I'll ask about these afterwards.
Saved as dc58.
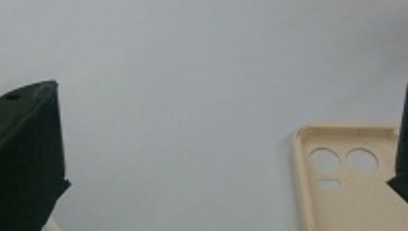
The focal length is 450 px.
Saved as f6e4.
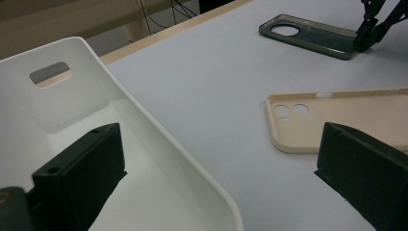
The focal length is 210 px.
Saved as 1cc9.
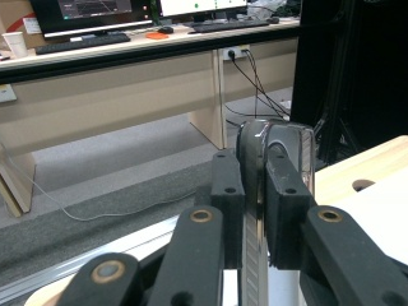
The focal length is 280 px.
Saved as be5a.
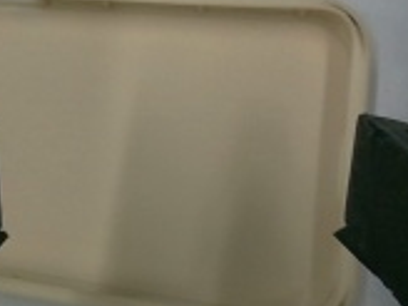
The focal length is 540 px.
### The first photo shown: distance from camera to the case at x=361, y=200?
It's about 243 millimeters away.

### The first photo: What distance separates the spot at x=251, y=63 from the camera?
The camera is 323 millimeters from the spot at x=251, y=63.

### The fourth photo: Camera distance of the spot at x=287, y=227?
Looks like 139 millimeters.

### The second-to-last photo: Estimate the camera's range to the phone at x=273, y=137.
Close to 109 millimeters.

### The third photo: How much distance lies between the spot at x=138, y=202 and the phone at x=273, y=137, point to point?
approx 1514 millimeters

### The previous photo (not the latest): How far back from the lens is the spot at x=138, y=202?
I'd estimate 1547 millimeters.

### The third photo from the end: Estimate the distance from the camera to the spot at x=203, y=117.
255 millimeters from the camera.

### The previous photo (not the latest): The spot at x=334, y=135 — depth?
Looks like 1482 millimeters.

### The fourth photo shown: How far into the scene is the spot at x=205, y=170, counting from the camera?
Roughly 143 millimeters from the viewpoint.

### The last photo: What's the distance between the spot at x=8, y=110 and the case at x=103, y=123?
Looks like 29 millimeters.

